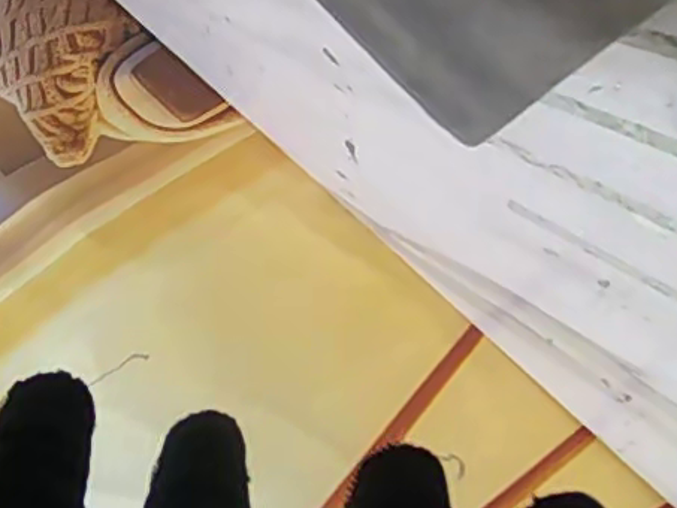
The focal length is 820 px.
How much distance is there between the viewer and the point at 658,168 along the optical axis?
311 millimetres

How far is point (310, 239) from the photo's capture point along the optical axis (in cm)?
63.0

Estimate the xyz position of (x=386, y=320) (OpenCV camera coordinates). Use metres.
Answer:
(0.029, 0.047, 0.604)

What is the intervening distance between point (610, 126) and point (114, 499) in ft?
1.22

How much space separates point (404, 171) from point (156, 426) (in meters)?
0.23

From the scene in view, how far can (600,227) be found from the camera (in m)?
0.37

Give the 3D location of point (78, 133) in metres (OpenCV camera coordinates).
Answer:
(-0.216, -0.102, 0.655)

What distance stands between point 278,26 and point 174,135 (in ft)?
0.70

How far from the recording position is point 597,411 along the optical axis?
0.54 meters

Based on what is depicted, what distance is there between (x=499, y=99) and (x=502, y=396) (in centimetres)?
29.0

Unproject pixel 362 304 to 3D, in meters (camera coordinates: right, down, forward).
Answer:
(0.012, 0.036, 0.609)

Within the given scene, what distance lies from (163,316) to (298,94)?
0.599 feet

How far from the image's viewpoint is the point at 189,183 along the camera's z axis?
2.109 ft

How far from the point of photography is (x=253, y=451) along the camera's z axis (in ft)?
1.78

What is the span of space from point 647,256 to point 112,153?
42.5 cm

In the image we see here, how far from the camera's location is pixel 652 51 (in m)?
0.27

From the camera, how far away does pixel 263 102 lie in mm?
604

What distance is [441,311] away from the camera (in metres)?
0.61
